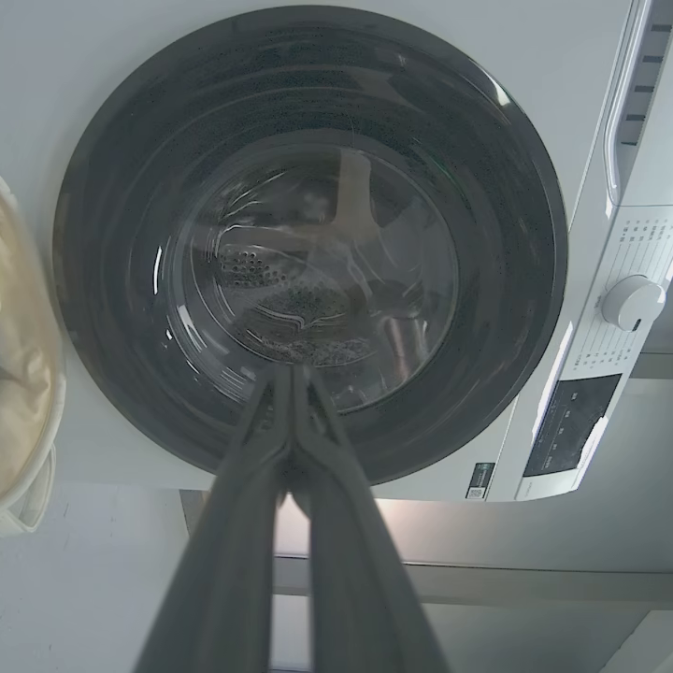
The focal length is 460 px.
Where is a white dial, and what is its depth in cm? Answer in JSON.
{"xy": [633, 302], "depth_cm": 50.1}
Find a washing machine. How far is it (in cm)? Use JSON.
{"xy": [371, 190], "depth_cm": 44.7}
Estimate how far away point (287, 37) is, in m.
0.346
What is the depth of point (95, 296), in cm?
45.1
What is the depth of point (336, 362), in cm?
54.2
